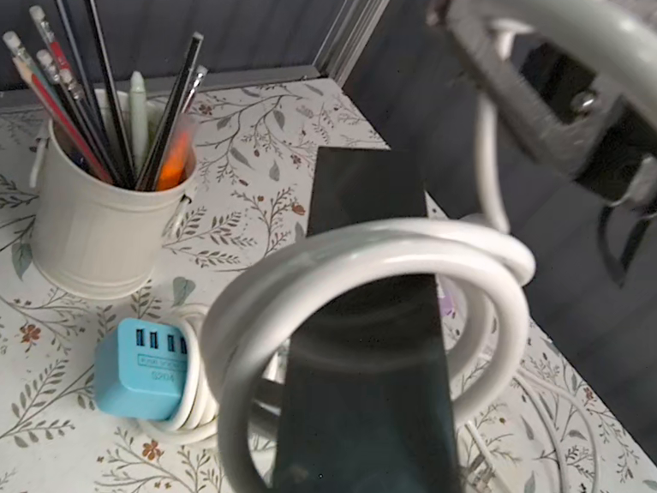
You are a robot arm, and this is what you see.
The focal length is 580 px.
To grasp the blue power strip seen at (141,356), the gripper must open about 5.4 cm.
